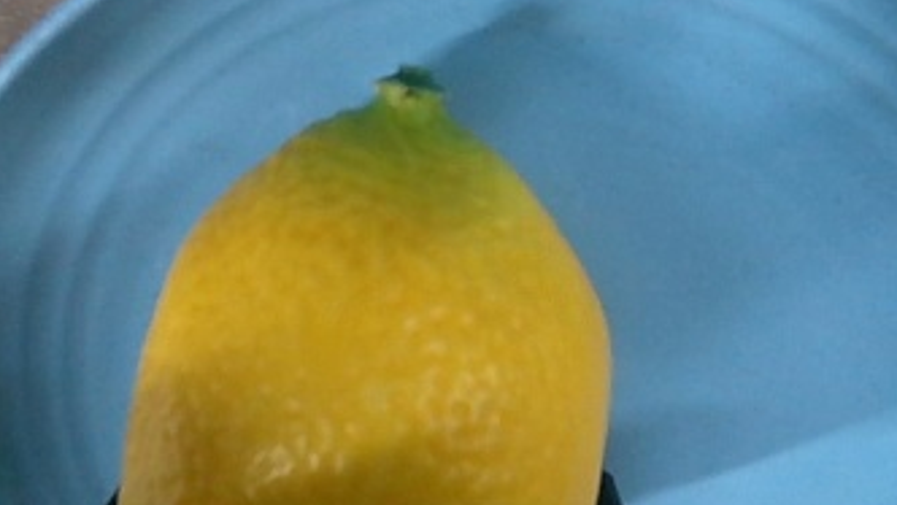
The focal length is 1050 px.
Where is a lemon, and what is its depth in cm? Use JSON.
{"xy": [371, 406], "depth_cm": 11.0}
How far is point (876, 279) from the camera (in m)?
0.15
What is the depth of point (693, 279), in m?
0.15
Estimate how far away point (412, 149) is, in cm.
12.3
